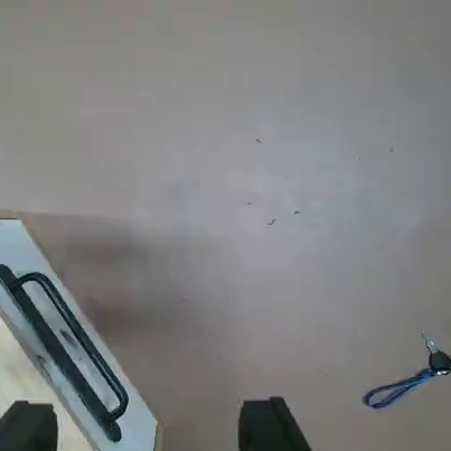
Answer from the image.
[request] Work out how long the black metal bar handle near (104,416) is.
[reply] Around 0.165 metres
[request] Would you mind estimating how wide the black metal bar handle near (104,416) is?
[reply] Around 0.039 metres
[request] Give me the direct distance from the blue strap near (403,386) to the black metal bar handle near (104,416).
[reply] Around 0.408 metres
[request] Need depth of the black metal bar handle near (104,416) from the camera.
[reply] Around 0.419 metres
